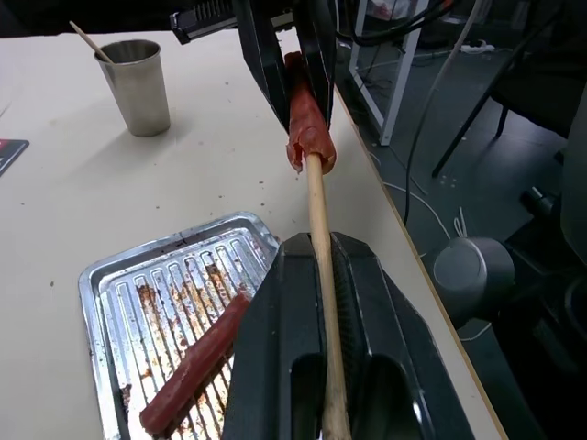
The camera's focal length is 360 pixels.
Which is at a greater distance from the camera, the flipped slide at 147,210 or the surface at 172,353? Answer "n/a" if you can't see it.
n/a
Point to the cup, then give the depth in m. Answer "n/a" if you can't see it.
138,86, 0.359 metres
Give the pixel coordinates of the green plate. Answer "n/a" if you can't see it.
n/a
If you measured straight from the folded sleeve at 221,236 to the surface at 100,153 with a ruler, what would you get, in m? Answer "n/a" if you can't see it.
n/a
